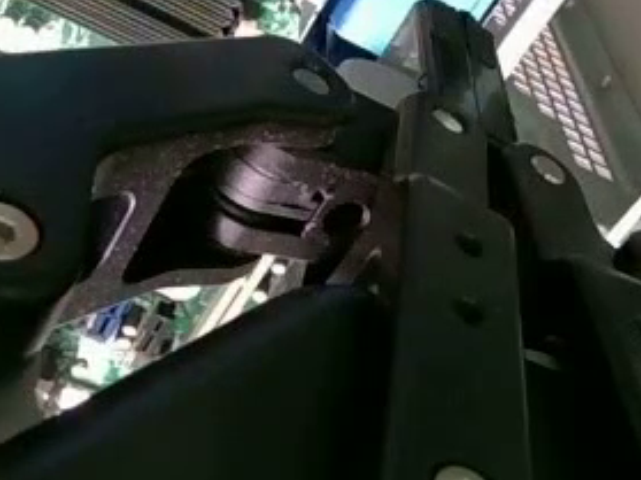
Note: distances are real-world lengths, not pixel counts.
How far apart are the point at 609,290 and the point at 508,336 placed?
0.79 inches

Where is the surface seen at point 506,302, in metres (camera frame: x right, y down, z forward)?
(0.018, 0.006, 0.088)

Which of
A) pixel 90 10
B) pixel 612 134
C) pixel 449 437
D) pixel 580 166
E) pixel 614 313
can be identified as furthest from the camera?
pixel 90 10

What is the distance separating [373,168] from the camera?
11.5 centimetres

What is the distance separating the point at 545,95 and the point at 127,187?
0.555 ft

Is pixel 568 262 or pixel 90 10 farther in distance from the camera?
pixel 90 10

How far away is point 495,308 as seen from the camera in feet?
0.284

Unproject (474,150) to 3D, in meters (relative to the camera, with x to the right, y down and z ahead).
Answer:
(0.020, -0.012, 0.118)

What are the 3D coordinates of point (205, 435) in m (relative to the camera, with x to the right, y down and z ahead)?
(-0.008, 0.014, 0.071)

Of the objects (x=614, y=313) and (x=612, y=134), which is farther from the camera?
(x=612, y=134)

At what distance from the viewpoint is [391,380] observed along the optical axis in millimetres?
74

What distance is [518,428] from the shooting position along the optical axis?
0.247ft

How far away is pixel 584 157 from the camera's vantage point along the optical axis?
0.219m

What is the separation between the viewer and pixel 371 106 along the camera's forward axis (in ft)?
0.402

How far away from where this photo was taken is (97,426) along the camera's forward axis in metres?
0.068

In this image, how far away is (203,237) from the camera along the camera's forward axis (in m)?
0.111

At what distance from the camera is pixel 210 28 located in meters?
0.315

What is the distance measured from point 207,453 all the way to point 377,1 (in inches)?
4.56

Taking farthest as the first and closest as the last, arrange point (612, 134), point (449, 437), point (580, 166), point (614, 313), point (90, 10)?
point (90, 10), point (612, 134), point (580, 166), point (614, 313), point (449, 437)

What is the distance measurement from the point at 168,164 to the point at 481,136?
0.045m

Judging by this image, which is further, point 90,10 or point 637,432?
point 90,10
